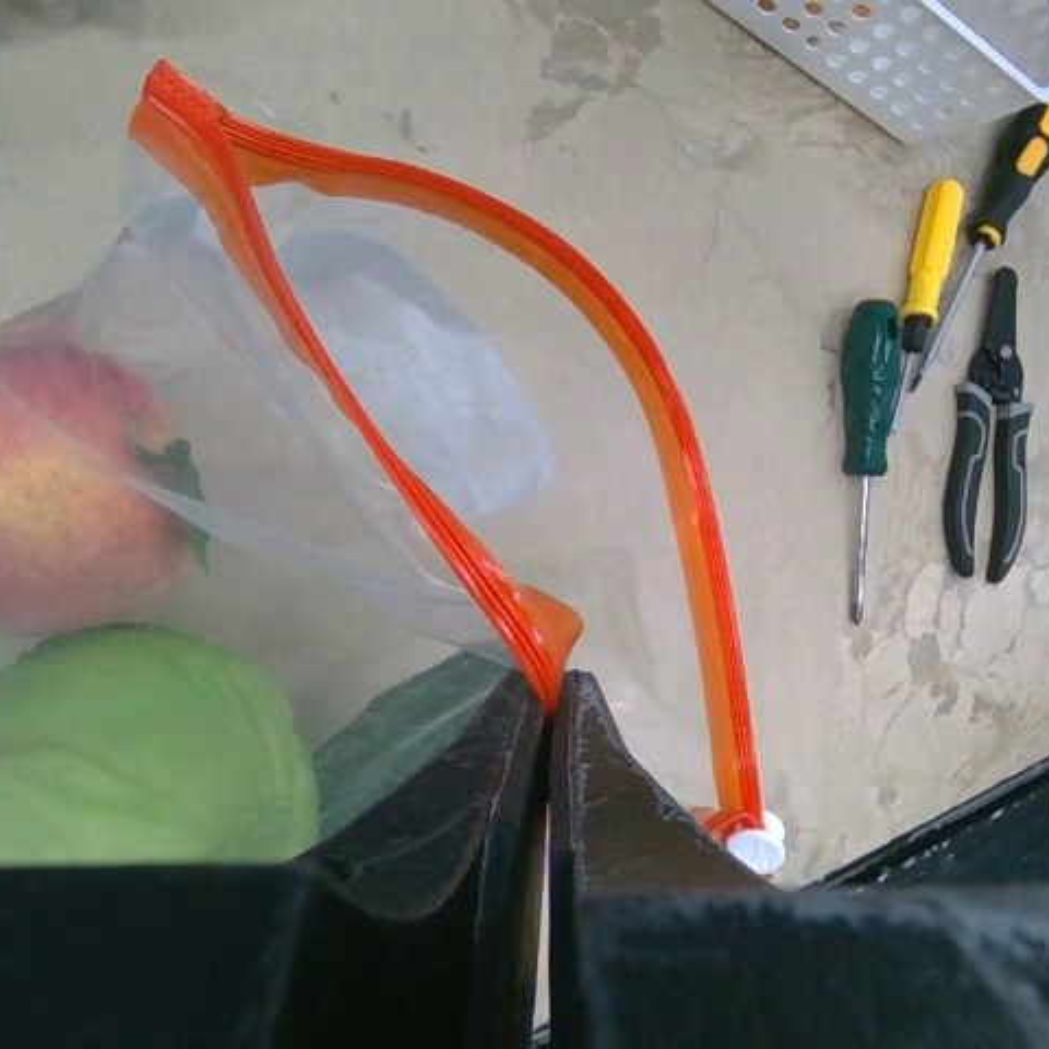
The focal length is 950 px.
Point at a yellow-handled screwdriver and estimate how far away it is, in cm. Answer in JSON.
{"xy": [932, 230], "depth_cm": 49.4}
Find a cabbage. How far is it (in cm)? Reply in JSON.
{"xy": [112, 755], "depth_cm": 20.6}
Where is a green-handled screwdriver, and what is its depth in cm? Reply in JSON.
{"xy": [866, 416], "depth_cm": 46.2}
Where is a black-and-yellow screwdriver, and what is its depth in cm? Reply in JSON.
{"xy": [1008, 186], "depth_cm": 51.5}
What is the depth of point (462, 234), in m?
0.38
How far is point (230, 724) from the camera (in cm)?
22.6
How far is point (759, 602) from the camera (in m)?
0.45
